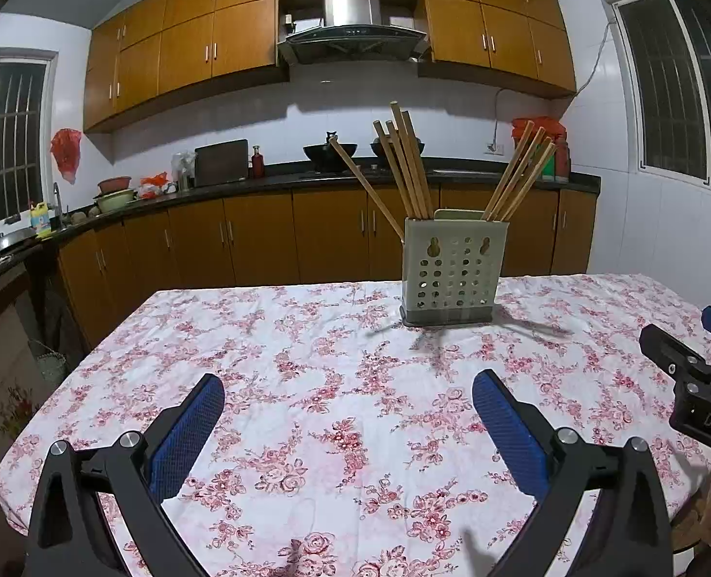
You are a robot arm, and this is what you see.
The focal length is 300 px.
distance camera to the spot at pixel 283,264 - 1.56 m
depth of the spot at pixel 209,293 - 0.50 m
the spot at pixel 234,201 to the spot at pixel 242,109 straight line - 0.85 m
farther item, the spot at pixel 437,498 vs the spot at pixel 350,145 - the spot at pixel 350,145
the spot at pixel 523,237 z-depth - 1.53 m
